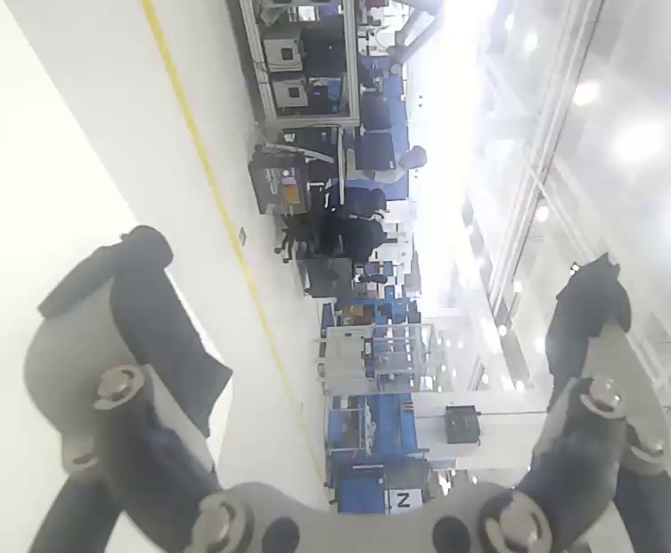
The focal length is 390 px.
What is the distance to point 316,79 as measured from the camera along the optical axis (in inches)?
131.55

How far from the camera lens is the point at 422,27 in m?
3.318

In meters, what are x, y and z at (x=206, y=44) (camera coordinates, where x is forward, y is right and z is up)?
(2.463, -0.773, 1.429)

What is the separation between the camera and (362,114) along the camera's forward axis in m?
3.547

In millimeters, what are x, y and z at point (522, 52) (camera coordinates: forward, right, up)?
(5421, 2778, 3326)

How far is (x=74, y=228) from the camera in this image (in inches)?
18.93

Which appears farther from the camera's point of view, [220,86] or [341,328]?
[341,328]

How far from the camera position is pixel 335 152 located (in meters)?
3.503

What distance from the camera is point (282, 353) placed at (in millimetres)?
4081

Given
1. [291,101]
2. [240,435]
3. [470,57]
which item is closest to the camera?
[240,435]

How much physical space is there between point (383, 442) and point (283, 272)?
3.617 metres

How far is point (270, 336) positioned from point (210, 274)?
4.319 feet

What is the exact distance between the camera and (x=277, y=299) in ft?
12.946

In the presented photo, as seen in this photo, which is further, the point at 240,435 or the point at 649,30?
the point at 649,30

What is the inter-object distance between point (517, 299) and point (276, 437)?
206.44 inches

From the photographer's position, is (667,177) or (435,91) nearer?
(667,177)

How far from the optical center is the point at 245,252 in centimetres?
308.6

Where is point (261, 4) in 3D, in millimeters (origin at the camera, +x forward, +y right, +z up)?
(2840, -515, 1970)

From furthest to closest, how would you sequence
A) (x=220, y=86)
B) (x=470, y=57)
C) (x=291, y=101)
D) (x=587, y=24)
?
(x=470, y=57) > (x=587, y=24) > (x=291, y=101) > (x=220, y=86)

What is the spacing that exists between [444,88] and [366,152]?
297.9cm

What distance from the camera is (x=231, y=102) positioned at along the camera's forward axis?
2852 mm

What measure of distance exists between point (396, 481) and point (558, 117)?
19.432 ft

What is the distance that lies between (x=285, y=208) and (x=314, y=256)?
117.8 centimetres
